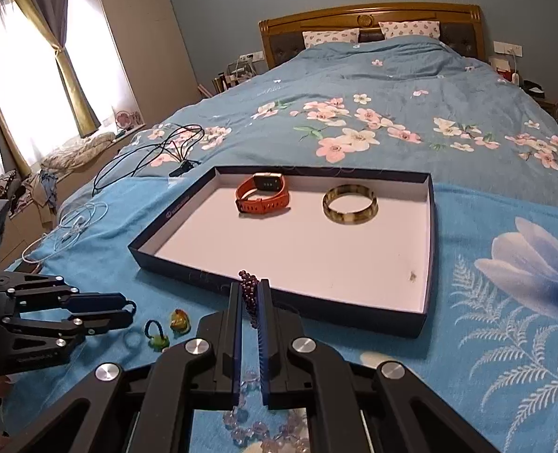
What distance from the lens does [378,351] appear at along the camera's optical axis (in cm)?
18.3

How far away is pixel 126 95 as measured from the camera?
2.130 meters

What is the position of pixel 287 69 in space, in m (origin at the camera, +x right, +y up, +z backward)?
(0.075, 0.965, -1.593)

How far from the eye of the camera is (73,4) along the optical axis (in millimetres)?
1487

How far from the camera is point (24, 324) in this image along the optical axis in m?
0.138

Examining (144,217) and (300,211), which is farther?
(144,217)

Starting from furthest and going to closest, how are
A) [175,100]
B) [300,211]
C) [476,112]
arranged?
1. [175,100]
2. [476,112]
3. [300,211]

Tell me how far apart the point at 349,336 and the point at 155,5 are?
122.54 inches

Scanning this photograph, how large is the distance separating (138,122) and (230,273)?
8.432 feet

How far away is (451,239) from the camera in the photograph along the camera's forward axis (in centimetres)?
24.4

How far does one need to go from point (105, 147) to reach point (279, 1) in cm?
189.9

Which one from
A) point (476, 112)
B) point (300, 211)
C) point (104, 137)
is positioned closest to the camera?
point (300, 211)

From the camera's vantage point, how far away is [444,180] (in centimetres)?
43.8

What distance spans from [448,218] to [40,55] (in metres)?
2.876

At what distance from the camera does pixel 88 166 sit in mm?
1850

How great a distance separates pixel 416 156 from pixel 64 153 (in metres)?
2.343

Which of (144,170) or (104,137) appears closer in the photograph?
(144,170)

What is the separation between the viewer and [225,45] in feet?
7.623

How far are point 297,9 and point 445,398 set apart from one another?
2528 millimetres

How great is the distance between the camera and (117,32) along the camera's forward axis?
1765mm

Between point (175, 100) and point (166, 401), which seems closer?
point (166, 401)

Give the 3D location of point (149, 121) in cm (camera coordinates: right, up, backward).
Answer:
(-116.5, 97.2, -232.2)

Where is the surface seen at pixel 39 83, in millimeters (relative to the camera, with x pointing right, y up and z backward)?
(-1979, 1222, -1561)
